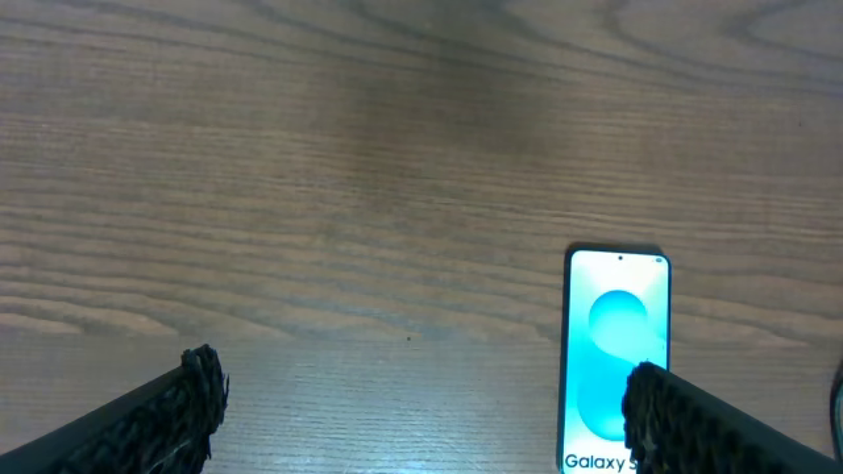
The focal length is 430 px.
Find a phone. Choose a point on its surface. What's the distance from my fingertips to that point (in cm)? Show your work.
Where the fingertips would meet: at (420, 389), depth ≈ 9.5 cm
Phone: at (615, 302), depth ≈ 29.7 cm
Ahead = object depth - fingertip depth = 29.7 - 9.5 = 20.2 cm
Right of the fingertips ≈ 13.4 cm
Down from the fingertips ≈ 1.1 cm
Distance = √(ahead² + right² + down²) = √(20.2² + 13.4² + 1.1²) = 24.3 cm
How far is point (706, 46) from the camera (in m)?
0.331
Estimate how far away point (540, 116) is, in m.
0.314
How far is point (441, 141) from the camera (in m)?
0.306
